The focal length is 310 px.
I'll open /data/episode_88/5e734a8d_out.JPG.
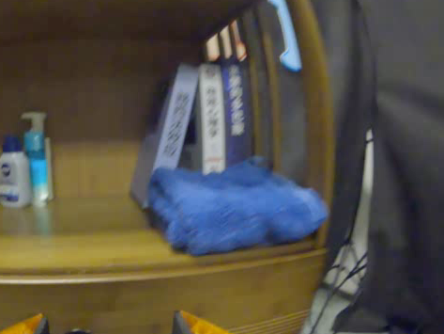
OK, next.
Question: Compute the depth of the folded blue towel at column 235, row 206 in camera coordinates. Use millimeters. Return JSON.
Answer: {"answer_mm": 281}

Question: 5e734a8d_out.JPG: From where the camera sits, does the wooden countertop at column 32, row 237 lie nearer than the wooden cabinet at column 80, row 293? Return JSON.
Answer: {"answer": false}

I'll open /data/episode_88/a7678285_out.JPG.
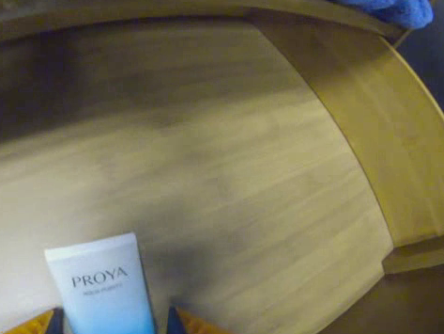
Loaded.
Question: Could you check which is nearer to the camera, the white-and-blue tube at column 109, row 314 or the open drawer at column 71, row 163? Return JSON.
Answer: {"answer": "white-and-blue tube"}

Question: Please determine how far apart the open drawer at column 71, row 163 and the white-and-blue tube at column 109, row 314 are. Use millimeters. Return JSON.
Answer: {"answer_mm": 101}

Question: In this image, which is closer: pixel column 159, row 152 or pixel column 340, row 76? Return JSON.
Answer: {"answer": "pixel column 159, row 152"}

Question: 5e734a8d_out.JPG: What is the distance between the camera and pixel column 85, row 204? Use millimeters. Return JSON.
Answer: {"answer_mm": 462}

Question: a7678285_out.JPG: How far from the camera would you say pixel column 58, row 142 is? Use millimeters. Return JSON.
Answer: {"answer_mm": 164}

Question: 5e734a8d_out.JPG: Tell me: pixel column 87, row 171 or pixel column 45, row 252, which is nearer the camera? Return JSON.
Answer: {"answer": "pixel column 45, row 252"}

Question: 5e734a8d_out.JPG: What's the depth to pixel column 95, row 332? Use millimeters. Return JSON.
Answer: {"answer_mm": 217}

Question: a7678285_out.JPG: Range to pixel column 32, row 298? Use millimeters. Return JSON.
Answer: {"answer_mm": 121}

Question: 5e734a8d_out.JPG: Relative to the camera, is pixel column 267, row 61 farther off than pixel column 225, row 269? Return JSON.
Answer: {"answer": true}

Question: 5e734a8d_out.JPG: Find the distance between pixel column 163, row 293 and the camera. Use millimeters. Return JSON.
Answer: {"answer_mm": 241}

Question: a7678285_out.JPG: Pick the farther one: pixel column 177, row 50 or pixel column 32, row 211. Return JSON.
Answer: {"answer": "pixel column 177, row 50"}

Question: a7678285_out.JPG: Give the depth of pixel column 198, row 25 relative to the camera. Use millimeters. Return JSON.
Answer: {"answer_mm": 262}

